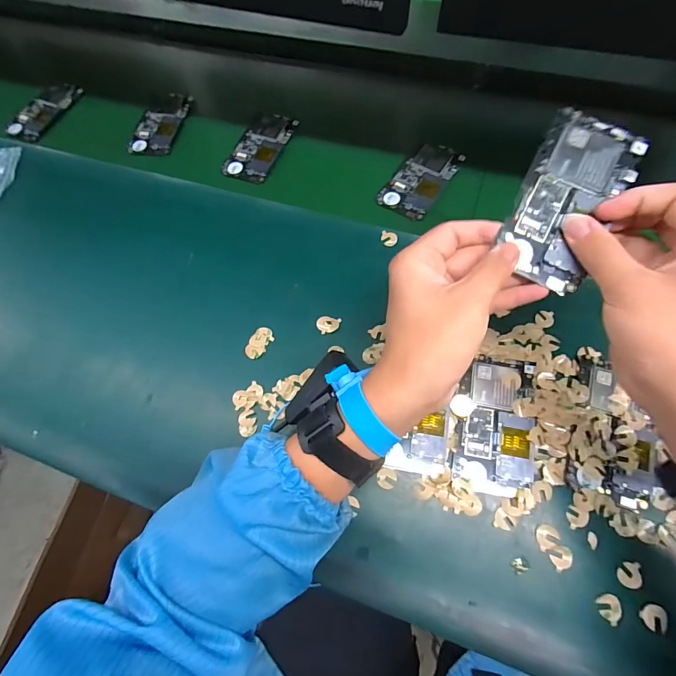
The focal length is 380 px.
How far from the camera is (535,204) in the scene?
0.274m

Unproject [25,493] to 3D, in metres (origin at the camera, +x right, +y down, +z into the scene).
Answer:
(-0.883, 0.439, 1.066)

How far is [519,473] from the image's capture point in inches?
12.95

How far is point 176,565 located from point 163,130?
55.3 centimetres

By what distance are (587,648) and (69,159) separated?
0.759 metres

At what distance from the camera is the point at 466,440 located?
13.49 inches

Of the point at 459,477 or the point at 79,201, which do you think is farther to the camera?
the point at 79,201

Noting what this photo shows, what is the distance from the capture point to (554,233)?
0.885 feet

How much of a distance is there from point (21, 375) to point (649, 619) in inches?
24.46

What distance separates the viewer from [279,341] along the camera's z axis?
1.312 ft

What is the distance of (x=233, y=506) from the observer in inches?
9.90

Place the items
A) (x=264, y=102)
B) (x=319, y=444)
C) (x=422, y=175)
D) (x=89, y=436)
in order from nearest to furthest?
(x=319, y=444) < (x=89, y=436) < (x=422, y=175) < (x=264, y=102)

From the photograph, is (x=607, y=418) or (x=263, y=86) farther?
(x=263, y=86)

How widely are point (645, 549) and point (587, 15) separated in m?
0.676

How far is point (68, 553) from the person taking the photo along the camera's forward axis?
0.611 m

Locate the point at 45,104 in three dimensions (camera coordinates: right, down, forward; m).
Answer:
(-0.456, -0.364, 0.589)

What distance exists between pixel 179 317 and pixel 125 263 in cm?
10.8

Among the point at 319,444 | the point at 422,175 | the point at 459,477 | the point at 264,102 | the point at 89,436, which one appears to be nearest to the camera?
the point at 319,444

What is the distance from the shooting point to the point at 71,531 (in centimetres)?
61.6

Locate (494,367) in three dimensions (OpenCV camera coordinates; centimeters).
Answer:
(15.1, 2.9, 36.4)

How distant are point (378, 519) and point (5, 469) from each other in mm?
1221

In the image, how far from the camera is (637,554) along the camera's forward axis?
0.305 m

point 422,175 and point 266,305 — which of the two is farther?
point 422,175
